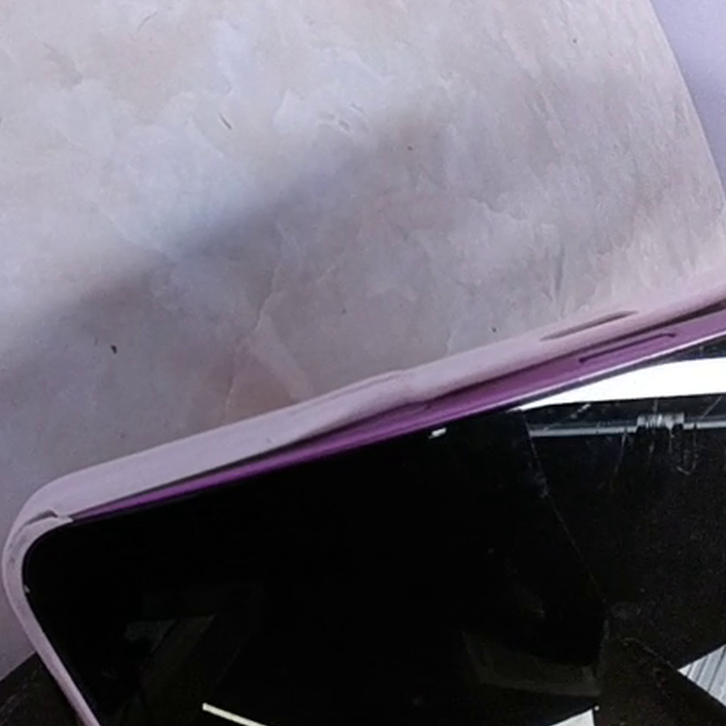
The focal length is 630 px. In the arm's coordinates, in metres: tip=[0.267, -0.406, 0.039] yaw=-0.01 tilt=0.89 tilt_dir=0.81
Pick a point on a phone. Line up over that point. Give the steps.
Phone: pixel (370, 603)
Spot straight below the gripper: (334, 688)
Gap right in the picture ~ -0.004 m
Gap up in the picture ~ 0.017 m
Picture right, in the arm's axes = (cos(yaw), sin(yaw)) = (cos(-0.01), sin(-0.01)) = (1.000, -0.010)
Picture up, in the arm's axes = (-sin(yaw), cos(yaw)) = (0.010, 1.000)
Move = gap right * picture right + gap up * picture up = -0.004 * (1.000, -0.010) + 0.017 * (0.010, 1.000) = (-0.004, 0.017) m
Target = tip + move = (0.267, -0.406) + (-0.004, 0.017) = (0.263, -0.389) m
Length of the move = sqrt((-0.004)**2 + 0.017**2) = 0.017 m
Lined up already (within 0.02 m)? 0.017 < 0.02, so yes
